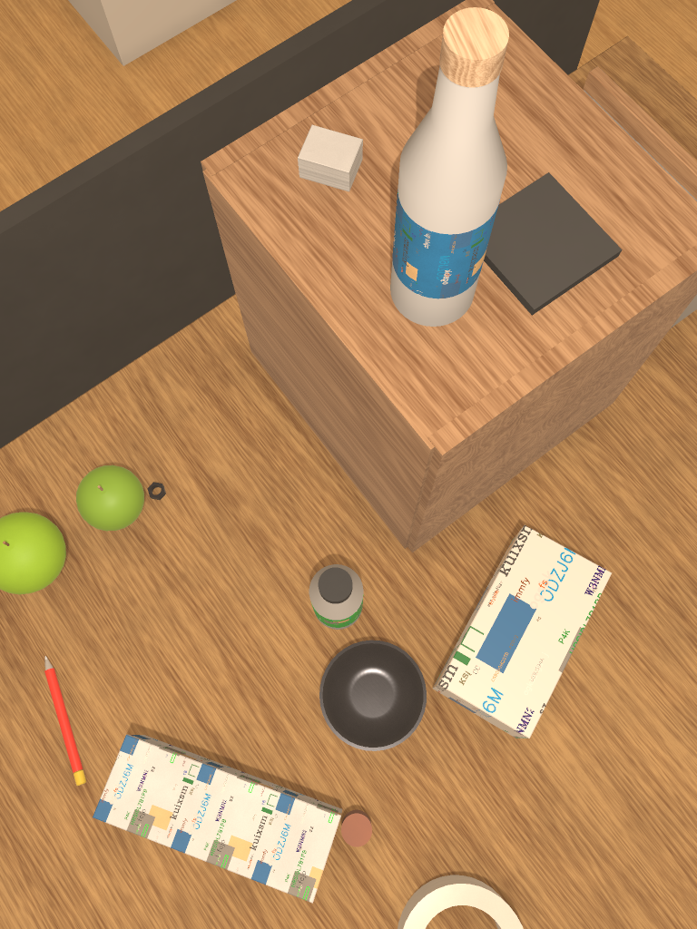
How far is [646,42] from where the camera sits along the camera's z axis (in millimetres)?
1884

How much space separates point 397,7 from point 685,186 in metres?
0.338

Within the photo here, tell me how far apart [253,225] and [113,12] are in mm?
1411

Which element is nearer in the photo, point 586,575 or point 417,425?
point 417,425

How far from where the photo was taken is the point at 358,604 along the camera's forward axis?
0.768 m

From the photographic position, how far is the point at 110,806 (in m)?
0.732

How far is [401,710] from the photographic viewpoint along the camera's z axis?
81.5 cm

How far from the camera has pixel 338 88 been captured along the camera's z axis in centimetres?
66.0

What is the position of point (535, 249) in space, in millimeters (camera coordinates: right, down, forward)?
(133, -153, 606)

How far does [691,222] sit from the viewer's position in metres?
0.622

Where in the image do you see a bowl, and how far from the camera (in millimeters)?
[373, 695], 822 millimeters

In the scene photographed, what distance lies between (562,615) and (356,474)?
0.782ft

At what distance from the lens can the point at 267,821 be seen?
728 millimetres

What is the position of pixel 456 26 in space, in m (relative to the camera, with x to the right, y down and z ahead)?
(0.049, -0.200, 0.388)

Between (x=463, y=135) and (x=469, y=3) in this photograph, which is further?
(x=469, y=3)

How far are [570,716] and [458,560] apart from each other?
0.183 meters

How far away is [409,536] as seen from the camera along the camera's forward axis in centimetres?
82.3

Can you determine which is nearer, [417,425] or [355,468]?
[417,425]

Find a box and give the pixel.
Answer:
[523,632]
